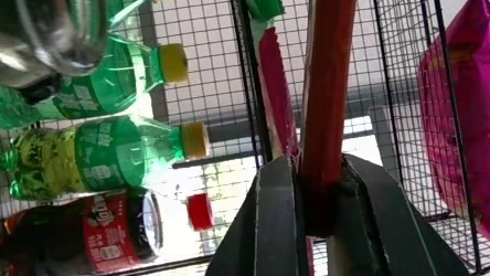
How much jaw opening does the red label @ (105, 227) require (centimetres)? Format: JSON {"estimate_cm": 3.4}
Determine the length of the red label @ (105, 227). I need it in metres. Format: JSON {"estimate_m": 0.057}
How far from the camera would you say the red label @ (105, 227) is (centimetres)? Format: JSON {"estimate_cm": 32.4}
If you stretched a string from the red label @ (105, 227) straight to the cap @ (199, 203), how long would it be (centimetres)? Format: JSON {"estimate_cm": 7.1}
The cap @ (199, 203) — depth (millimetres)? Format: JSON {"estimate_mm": 340}
